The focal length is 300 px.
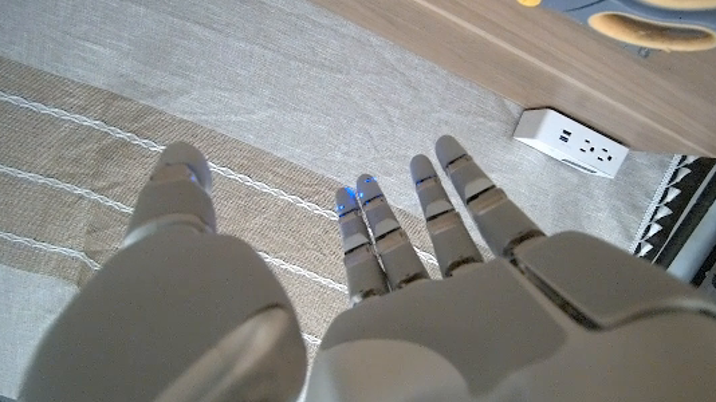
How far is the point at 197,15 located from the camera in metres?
0.46

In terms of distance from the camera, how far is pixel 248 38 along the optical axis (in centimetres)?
46.5

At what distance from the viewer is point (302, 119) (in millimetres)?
483

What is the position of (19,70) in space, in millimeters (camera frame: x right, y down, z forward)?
(-516, -183, 493)

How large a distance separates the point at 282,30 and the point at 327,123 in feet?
0.46

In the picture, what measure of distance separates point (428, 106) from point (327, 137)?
0.17 meters

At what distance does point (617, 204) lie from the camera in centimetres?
47.5

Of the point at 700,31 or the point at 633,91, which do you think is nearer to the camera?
the point at 700,31

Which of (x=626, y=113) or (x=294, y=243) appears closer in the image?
(x=626, y=113)

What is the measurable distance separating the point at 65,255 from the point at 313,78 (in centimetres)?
51.5

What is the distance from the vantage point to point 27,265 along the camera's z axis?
55.6 centimetres

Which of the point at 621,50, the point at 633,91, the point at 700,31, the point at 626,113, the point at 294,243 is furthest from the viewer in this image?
the point at 294,243

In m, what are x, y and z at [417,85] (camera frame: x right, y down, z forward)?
(0.096, -0.169, 0.470)

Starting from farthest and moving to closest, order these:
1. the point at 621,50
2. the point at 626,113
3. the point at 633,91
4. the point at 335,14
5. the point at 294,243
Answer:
1. the point at 294,243
2. the point at 335,14
3. the point at 626,113
4. the point at 633,91
5. the point at 621,50

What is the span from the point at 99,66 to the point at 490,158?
2.055 feet

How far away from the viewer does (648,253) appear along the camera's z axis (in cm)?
46.2

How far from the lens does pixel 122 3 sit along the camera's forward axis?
1.533 ft

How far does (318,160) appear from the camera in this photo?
19.40 inches

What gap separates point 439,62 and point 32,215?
706 millimetres

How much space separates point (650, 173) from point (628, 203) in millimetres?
52

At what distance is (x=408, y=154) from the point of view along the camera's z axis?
48.7cm

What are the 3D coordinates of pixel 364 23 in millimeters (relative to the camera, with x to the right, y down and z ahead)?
(10, -235, 434)

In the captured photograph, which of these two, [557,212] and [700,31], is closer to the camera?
[700,31]
